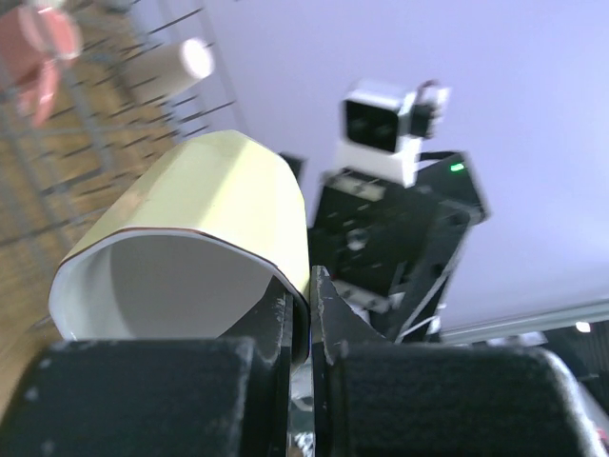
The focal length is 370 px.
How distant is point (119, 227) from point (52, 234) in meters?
0.437

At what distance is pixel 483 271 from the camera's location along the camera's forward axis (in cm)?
74.8

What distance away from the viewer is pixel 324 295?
108 mm

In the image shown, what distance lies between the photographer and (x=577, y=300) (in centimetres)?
73.1

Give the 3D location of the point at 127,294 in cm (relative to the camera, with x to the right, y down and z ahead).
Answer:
(-6.9, 2.6, 14.3)

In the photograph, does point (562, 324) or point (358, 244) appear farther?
point (562, 324)

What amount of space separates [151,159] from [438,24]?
55.3 cm

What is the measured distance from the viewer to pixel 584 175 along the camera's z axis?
0.665 meters

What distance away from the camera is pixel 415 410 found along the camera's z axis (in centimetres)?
3.0

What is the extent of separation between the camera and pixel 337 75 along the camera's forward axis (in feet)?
2.241

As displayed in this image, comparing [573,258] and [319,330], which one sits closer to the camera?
[319,330]

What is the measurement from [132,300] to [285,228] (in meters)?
0.068

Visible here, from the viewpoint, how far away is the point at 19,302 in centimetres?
39.7

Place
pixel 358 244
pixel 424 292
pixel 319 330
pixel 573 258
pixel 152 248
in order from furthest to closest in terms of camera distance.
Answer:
pixel 573 258 > pixel 358 244 > pixel 424 292 > pixel 152 248 > pixel 319 330

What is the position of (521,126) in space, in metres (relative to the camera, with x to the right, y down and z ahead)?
(0.388, -0.181, 0.658)

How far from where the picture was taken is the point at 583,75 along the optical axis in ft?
2.037

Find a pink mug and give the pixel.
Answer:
[38, 58]

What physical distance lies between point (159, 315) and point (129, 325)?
0.038 ft
